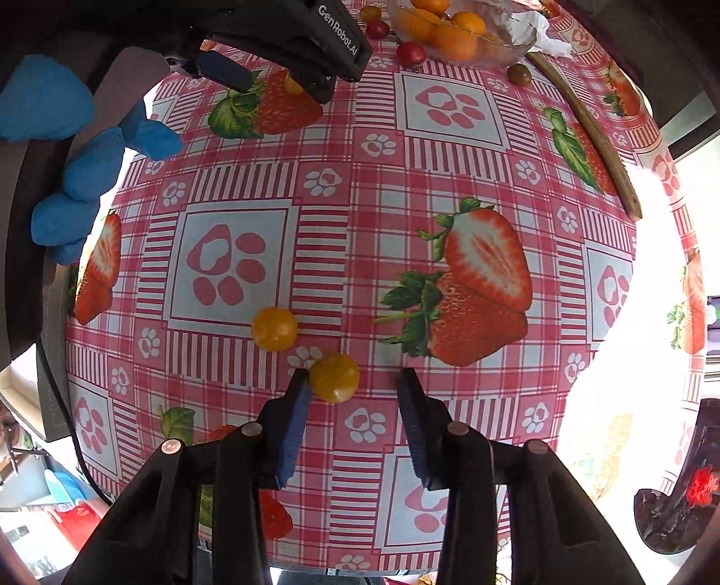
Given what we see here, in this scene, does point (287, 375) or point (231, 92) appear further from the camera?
point (231, 92)

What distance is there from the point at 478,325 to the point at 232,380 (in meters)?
0.127

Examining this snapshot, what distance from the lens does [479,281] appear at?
13.1cm

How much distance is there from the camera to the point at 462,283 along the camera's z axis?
13.1 centimetres

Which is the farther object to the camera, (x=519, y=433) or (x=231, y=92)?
(x=231, y=92)

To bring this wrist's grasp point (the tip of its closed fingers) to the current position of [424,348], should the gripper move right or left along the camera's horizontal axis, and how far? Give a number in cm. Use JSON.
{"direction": "right", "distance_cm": 3.3}

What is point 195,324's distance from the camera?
0.429ft

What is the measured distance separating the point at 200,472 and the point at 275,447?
0.026 metres

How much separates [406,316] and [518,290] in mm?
65

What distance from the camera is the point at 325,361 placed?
118mm

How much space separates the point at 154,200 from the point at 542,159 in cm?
26.6

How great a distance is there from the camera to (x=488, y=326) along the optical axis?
129mm

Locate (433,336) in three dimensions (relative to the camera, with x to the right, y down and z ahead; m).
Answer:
(0.039, 0.014, 0.129)

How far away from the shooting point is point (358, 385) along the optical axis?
0.418 ft

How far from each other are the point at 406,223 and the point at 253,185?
8.8 centimetres

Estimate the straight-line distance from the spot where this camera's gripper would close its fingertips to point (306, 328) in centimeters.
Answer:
3.5

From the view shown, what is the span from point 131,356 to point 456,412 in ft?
0.625

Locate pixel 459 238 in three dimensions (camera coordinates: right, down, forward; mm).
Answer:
(55, -35, 134)

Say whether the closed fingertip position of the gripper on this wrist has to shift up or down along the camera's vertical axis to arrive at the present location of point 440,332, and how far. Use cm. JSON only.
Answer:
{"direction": "up", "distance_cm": 2.4}

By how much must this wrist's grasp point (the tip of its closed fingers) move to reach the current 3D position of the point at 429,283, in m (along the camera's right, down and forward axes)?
(0.036, -0.048, 0.003)

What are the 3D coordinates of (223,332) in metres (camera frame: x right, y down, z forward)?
(-0.066, 0.013, 0.130)

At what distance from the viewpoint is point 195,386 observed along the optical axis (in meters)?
0.127

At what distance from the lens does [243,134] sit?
142 millimetres

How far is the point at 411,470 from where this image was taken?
122mm
